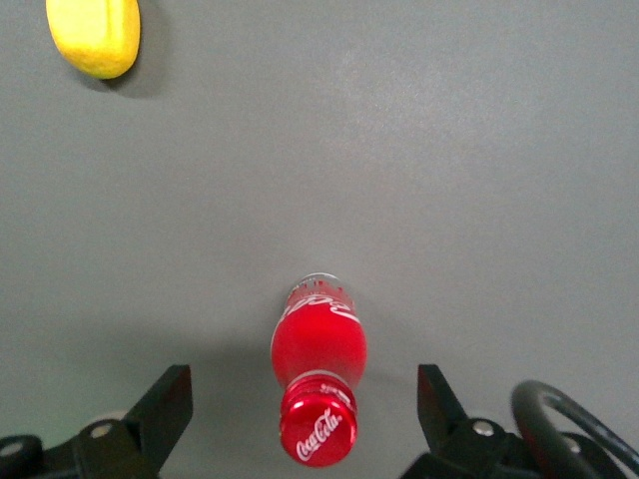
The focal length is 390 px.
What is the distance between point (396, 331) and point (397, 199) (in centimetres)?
10.7

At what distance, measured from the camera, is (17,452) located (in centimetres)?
9.3

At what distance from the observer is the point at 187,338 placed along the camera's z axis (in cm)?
30.8

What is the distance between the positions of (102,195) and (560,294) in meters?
0.375

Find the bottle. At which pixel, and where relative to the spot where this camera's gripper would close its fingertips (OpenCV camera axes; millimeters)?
(318, 394), offset (8, -1, -25)

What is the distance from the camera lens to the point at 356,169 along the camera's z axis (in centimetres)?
30.1

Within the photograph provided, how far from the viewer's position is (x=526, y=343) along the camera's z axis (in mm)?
314

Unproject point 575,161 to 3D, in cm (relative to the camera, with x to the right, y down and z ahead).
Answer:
(20.0, -6.3, 30.4)

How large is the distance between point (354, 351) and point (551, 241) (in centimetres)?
21.6

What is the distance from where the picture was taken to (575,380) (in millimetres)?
317

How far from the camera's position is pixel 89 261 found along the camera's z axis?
11.89 inches

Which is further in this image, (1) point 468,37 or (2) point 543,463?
(1) point 468,37

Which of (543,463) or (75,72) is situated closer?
(543,463)

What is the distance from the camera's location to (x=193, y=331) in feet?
1.010

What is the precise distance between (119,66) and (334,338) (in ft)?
0.808

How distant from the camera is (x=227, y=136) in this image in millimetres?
297

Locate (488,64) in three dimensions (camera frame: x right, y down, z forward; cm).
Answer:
(12.8, -13.7, 29.7)
